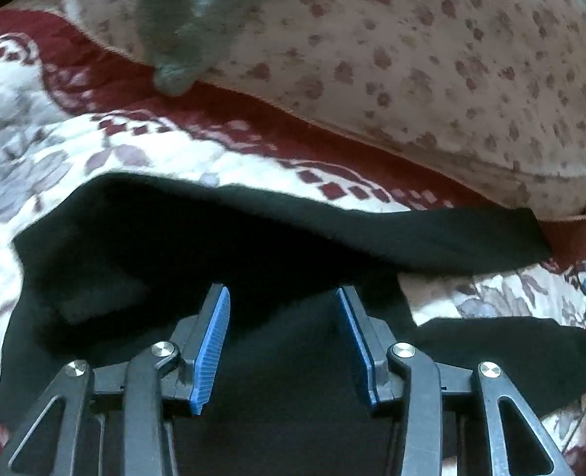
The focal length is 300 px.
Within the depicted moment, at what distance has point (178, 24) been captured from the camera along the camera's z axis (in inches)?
12.36

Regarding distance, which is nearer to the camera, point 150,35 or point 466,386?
point 466,386

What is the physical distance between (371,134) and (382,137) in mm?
18

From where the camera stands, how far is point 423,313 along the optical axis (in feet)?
0.806

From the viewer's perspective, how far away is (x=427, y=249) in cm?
25.1

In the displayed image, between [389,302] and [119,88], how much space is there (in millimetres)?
434

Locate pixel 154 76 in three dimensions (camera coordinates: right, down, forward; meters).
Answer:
(-0.196, -0.228, 0.351)

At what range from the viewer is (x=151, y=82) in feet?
1.167

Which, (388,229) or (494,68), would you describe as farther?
(494,68)

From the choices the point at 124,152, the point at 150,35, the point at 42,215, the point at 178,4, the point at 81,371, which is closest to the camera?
the point at 81,371

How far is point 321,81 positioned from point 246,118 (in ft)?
0.390

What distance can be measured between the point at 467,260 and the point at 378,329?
0.796ft

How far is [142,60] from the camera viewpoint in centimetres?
35.6

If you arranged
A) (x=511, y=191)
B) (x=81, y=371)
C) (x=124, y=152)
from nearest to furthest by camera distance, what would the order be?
(x=81, y=371) < (x=124, y=152) < (x=511, y=191)

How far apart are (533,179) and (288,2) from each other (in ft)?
1.672

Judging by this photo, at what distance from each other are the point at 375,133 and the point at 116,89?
384 millimetres

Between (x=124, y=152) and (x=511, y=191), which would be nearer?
(x=124, y=152)

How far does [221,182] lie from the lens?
27.7 cm

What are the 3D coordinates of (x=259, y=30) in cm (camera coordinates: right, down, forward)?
(-4.5, -29.0, 34.8)

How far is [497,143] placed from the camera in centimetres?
39.7

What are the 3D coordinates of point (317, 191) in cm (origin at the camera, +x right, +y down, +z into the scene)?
(2.6, -4.8, 31.1)

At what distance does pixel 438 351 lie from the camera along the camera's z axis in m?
0.199

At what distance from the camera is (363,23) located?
346 mm
